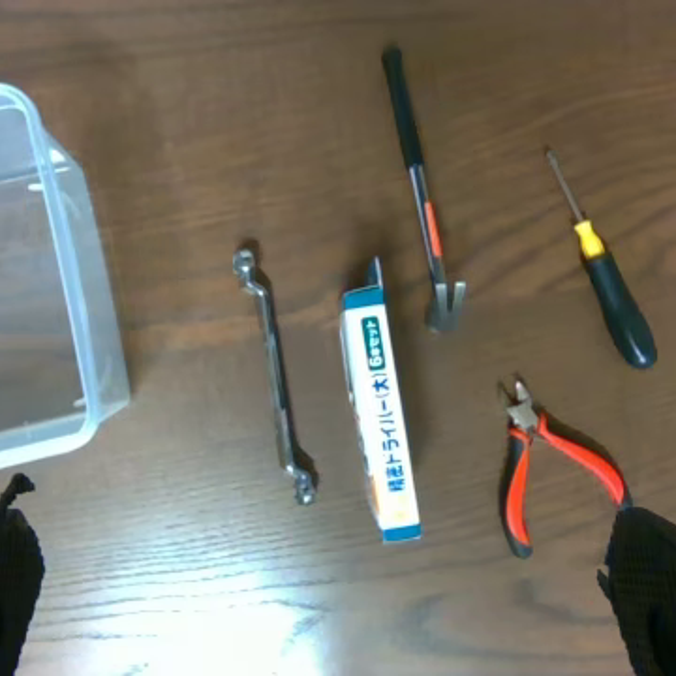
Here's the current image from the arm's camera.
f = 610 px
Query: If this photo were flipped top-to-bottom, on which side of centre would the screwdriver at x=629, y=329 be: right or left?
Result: right
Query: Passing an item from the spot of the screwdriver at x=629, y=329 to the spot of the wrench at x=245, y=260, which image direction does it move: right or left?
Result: left
